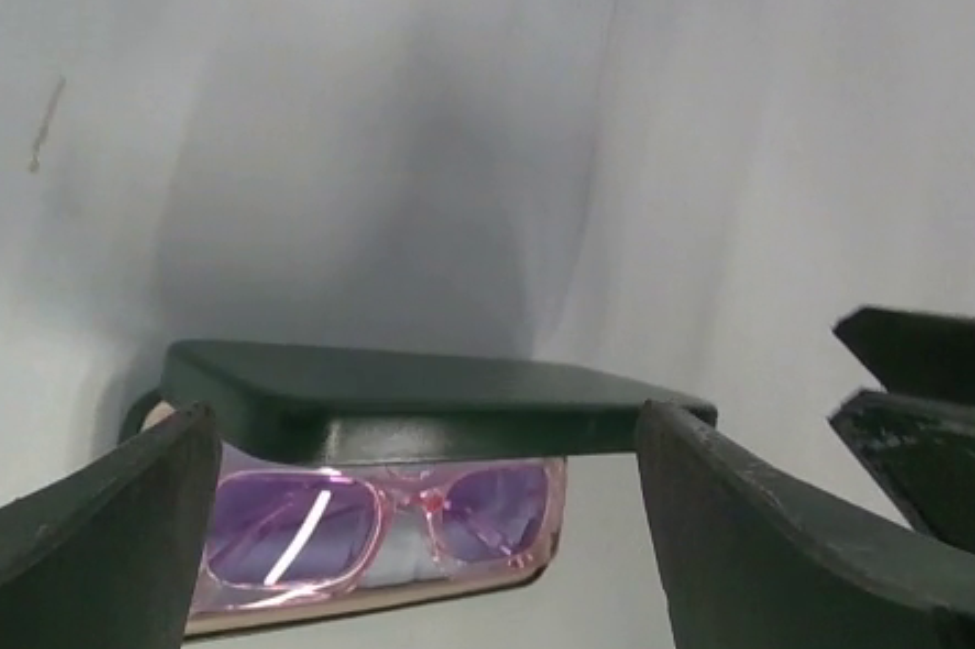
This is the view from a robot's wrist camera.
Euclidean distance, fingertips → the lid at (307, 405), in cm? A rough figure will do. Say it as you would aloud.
Four centimetres.
